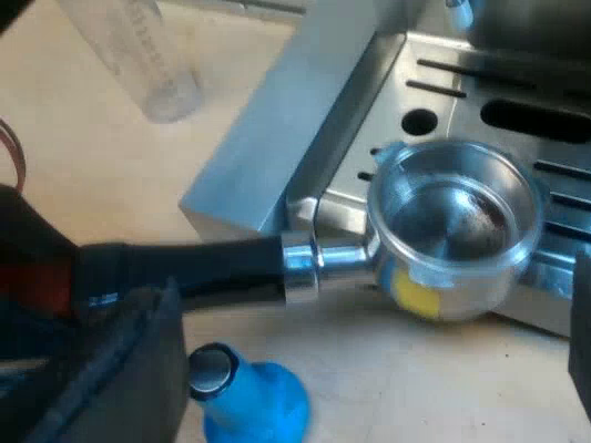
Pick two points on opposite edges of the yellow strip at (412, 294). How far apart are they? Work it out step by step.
True size ≈ 1.9 cm
Opposite edges: (392, 282), (438, 311)
Size in pixels = √((438 − 392)² + (311 − 282)²) = 54 px
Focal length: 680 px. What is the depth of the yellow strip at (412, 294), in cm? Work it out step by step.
Distance from the camera = focal length × true size / size in pixels = 680 × 1.9 / 54 = 23.9 cm
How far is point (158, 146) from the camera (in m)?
0.449
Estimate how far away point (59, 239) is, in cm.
24.5
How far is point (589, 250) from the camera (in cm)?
28.9
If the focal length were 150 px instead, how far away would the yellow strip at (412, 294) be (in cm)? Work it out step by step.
Distance from the camera = focal length × true size / size in pixels = 150 × 1.9 / 54 = 5.3 cm
